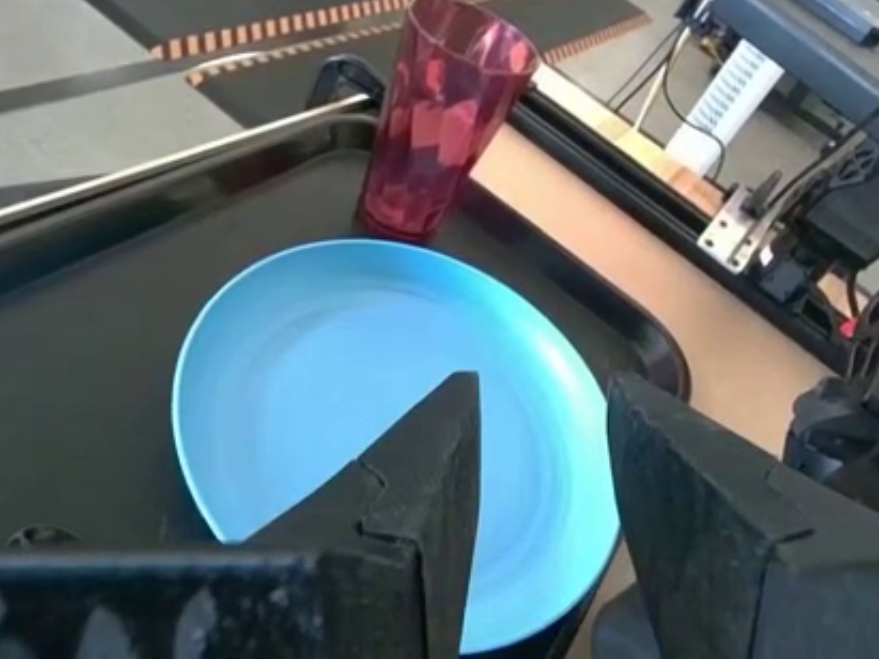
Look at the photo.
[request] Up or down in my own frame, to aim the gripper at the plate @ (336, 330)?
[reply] down
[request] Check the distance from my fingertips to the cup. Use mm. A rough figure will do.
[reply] 360
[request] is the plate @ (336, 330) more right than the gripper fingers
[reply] No
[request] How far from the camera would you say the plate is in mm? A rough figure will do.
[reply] 416
